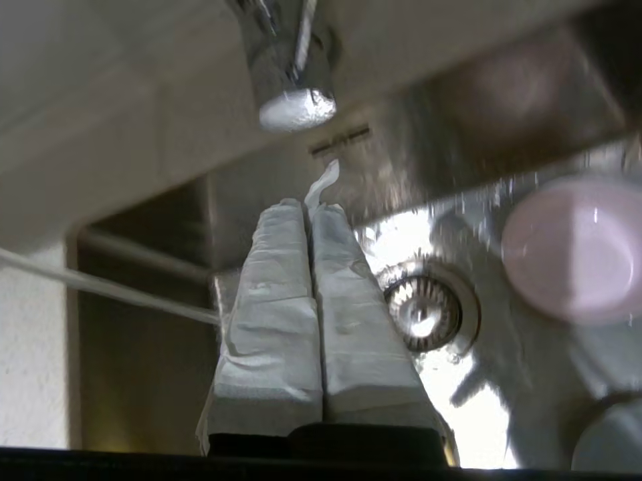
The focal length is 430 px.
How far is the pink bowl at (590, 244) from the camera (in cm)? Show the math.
Actual size ≈ 13.9 cm
Edge pixels: (583, 174), (598, 325)
Apparent size = √((598 - 583)² + (325 - 174)²) = 152 px
Depth = focal length × actual size / apparent size = 430 × 13.9 / 152 = 39.3 cm
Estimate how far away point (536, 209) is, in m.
0.41
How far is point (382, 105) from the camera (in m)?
0.32
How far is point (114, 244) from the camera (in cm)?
41.5
